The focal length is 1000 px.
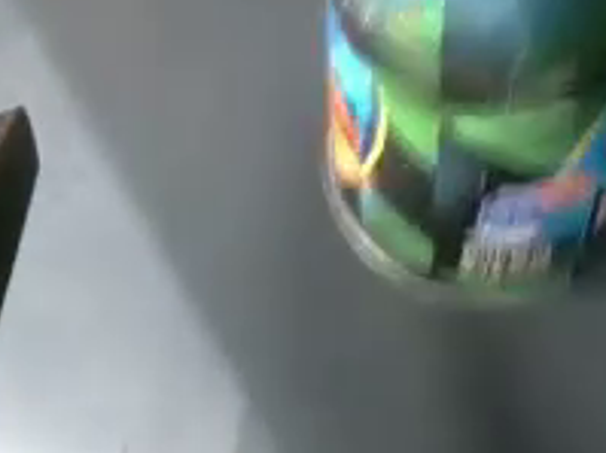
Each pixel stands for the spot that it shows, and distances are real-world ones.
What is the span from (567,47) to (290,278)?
0.095 metres

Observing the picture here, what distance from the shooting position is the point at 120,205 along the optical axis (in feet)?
0.740

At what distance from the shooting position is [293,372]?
20.6 centimetres

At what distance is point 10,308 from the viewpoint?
0.705ft

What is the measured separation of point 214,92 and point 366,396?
0.271 ft

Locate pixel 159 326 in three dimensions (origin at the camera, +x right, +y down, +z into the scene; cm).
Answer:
(-3.0, 2.1, 21.2)

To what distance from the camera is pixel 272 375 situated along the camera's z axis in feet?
0.676

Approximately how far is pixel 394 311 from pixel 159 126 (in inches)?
2.80

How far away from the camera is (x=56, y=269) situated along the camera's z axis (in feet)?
0.717

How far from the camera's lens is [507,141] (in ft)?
0.509

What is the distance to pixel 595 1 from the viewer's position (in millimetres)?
132

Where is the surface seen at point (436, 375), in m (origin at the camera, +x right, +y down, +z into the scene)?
(0.027, 0.030, 0.204)

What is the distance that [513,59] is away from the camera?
5.51 inches

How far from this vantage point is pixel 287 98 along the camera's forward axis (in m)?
0.237

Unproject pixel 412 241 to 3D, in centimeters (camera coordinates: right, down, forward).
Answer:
(2.1, 0.3, 18.7)
